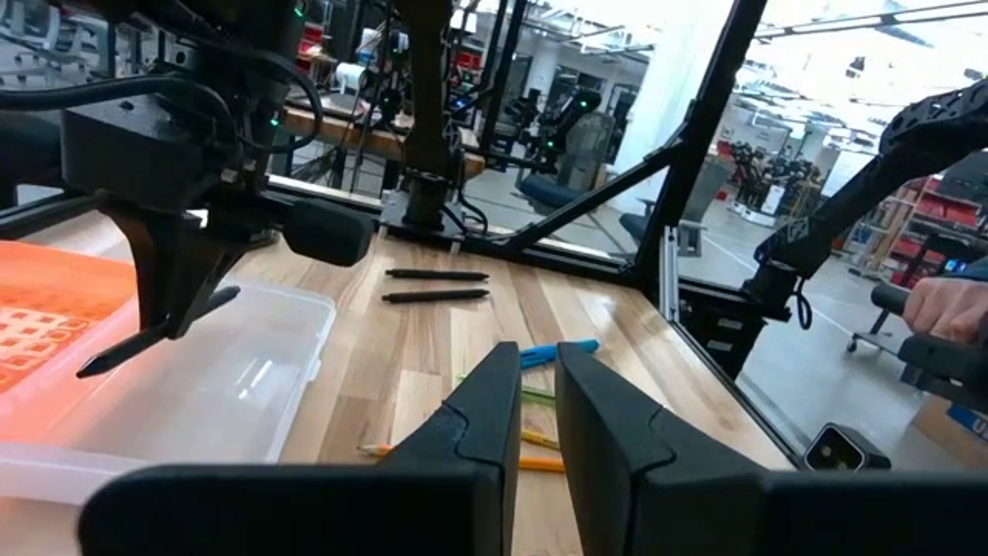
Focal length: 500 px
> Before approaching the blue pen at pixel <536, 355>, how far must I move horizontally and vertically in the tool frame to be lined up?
right 2.8 centimeters, then down 18.5 centimeters
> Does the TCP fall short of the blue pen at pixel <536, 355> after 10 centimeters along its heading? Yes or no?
yes
